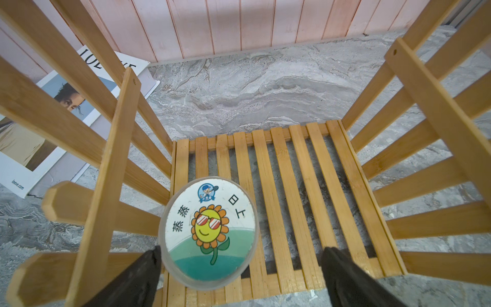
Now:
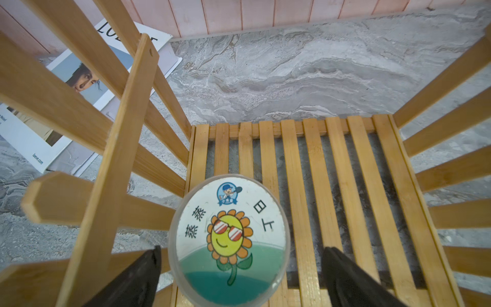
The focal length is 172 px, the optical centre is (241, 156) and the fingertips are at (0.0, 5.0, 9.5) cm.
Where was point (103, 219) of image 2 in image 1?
[103, 220]
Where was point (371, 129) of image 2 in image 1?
[326, 133]
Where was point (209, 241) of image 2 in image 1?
[194, 232]
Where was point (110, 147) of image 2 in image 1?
[106, 160]
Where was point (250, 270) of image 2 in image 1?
[228, 250]
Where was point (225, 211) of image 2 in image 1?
[205, 206]
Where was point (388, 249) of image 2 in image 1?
[346, 229]
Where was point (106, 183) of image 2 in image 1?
[104, 190]
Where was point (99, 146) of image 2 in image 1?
[97, 160]
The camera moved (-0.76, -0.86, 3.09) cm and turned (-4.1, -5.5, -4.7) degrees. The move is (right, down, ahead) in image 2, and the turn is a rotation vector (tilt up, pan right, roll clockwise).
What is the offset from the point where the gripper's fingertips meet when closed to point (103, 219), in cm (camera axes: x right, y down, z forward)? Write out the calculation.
Match in image 1: (103, 220)
Lens distortion: small
Without the rotation = (103, 220) rotated by (4.1, 5.5, 4.7) degrees = (127, 193)
Shift in y = 193 - 219 = -26 px
Pixels from centre = 193 - 156 = 37 px
Depth = (focal length * move down - pixels from centre * move ahead) / shift = (172 * (-0.86) - 37 * 3.09) / (-26) = (-147.92 - 114.33) / (-26) = -262.25 / (-26) = 10.1 cm
Right of the camera ~ -8.1 cm
Down from the camera ~ 3.4 cm
From the fingertips = (right, down, depth) - fingertips = (-8.1, 3.4, 10.1) - (0.0, 5.0, 9.5) = (-8.1, -1.6, 0.6) cm
Between the fingers? no
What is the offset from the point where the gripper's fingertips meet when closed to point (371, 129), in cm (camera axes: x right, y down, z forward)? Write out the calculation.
Match in image 1: (326, 133)
Lens distortion: small
Without the rotation = (326, 133) rotated by (4.1, 5.5, 4.7) degrees = (351, 127)
Shift in x = 351 - 371 = -20 px
Pixels from centre = 351 - 241 = 110 px
Depth = (focal length * move right - pixels from centre * move ahead) / shift = (172 * (-0.76) - 110 * 3.09) / (-20) = (-130.72 - 339.9) / (-20) = -470.62 / (-20) = 23.5 cm
Right of the camera ~ 17.8 cm
Down from the camera ~ -3.5 cm
From the fingertips = (right, down, depth) - fingertips = (17.8, -3.5, 23.5) - (0.0, 5.0, 9.5) = (17.8, -8.5, 14.0) cm
Between the fingers? no
